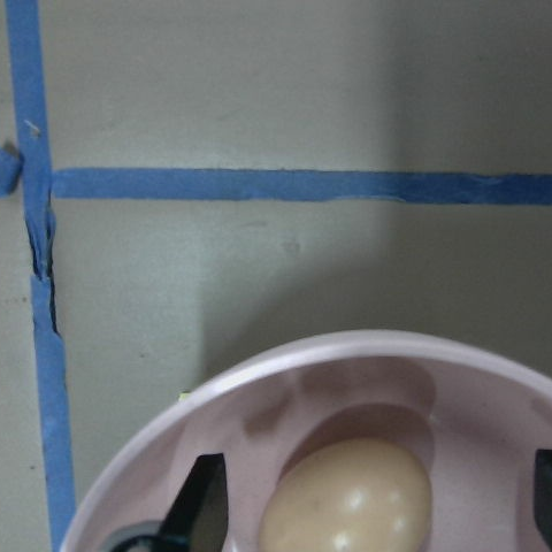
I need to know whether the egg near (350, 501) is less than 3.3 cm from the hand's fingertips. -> Yes
